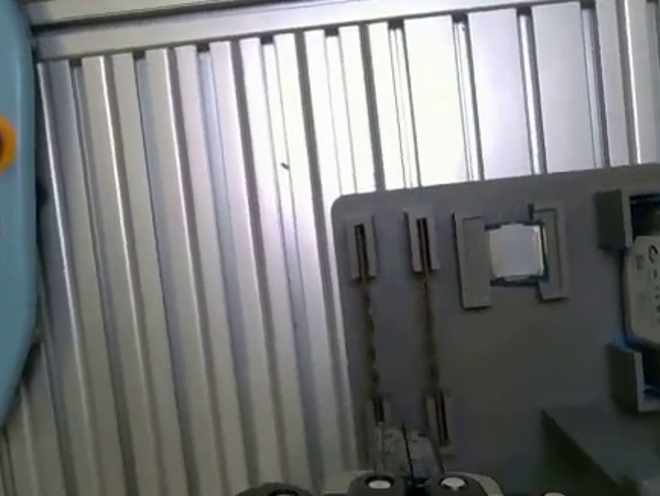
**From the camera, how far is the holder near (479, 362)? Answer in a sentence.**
In camera coordinates, the holder near (479, 362) has a depth of 36.2 cm.

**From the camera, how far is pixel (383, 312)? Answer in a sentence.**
In camera coordinates, pixel (383, 312) has a depth of 36.5 cm.

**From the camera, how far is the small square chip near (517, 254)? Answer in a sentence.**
In camera coordinates, the small square chip near (517, 254) has a depth of 35.3 cm.

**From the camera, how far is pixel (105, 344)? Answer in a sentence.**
In camera coordinates, pixel (105, 344) has a depth of 38.4 cm.

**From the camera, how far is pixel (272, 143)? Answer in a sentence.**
In camera coordinates, pixel (272, 143) has a depth of 37.6 cm.

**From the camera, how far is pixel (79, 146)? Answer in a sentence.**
In camera coordinates, pixel (79, 146) has a depth of 38.3 cm.

